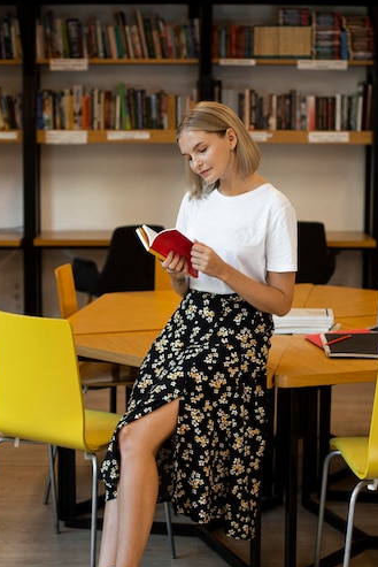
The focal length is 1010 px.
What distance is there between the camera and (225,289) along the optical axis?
2974 millimetres

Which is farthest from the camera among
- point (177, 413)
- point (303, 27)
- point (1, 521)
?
point (303, 27)

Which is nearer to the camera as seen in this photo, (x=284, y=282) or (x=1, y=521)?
(x=284, y=282)

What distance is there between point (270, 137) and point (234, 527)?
3.84 meters

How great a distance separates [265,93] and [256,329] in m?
3.75

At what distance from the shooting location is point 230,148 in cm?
299

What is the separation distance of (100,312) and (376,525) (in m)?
1.30

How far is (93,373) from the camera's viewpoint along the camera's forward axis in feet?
12.8

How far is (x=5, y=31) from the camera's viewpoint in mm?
6406

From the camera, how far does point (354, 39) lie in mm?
6366

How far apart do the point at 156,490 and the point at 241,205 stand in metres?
0.87

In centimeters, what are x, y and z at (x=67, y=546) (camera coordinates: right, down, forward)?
(-41, 88, 337)

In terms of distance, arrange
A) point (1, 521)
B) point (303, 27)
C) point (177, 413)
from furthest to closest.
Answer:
point (303, 27) → point (1, 521) → point (177, 413)

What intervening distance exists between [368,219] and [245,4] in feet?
5.31

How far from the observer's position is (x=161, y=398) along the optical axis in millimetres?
2822

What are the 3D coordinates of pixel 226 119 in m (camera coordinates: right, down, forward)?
(0.11, -0.48, 2.95)

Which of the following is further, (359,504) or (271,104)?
(271,104)

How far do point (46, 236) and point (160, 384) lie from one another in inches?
149

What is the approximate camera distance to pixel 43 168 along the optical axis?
22.7 feet

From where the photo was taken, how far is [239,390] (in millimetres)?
2891

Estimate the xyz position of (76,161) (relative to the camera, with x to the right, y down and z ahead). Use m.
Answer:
(-0.76, -0.82, 6.89)

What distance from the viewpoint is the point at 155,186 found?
22.6 feet
